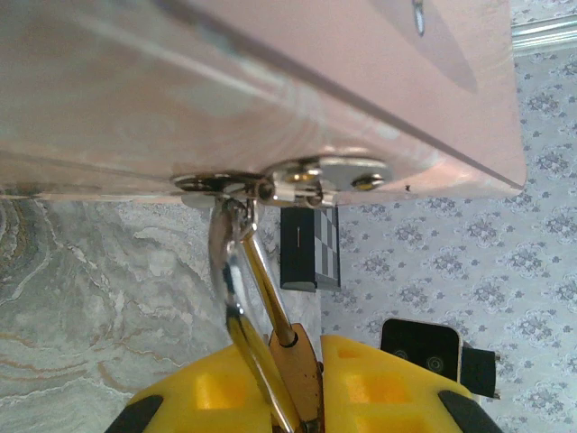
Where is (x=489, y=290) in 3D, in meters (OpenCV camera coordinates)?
(0.343, 0.127, 0.613)

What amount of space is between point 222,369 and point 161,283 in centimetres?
13.9

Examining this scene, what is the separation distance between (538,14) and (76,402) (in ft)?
2.734

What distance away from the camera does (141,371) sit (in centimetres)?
17.6

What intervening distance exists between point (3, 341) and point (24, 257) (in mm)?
28

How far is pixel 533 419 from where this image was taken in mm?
553

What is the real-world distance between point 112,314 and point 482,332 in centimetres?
62.3

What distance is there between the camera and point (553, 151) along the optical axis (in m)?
0.629

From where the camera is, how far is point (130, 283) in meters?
0.172

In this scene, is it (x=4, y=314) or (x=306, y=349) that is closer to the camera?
(x=306, y=349)

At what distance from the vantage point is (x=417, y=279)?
25.69 inches

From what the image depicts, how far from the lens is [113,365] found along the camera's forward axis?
158 mm

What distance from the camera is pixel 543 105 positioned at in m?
0.648

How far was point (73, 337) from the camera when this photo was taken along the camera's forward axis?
14.0cm

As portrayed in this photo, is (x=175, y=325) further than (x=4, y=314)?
Yes

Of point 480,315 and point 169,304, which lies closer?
point 169,304

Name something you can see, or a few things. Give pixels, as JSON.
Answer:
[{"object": "hasp", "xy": [315, 176]}]

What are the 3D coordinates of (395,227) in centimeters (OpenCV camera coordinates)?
(19.8, 2.1, 68.4)
